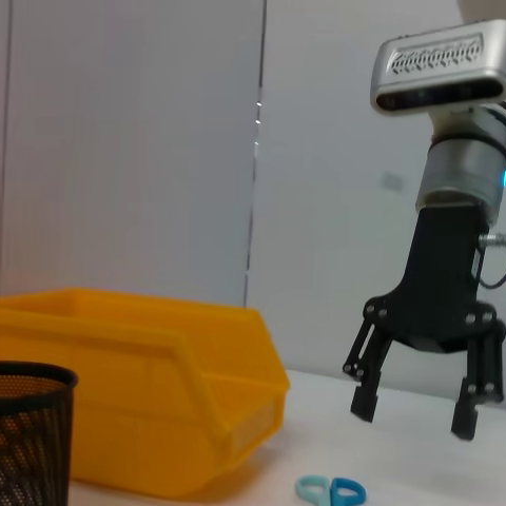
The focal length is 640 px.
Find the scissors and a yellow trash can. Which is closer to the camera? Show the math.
Scissors: at (347, 484), depth ≈ 50.0 cm
Yellow trash can: at (182, 389), depth ≈ 44.0 cm
Compare the depths: 44.0 < 50.0
Closer to the camera: yellow trash can
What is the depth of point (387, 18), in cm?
83.6
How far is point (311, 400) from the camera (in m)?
0.753
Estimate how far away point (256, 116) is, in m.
0.900
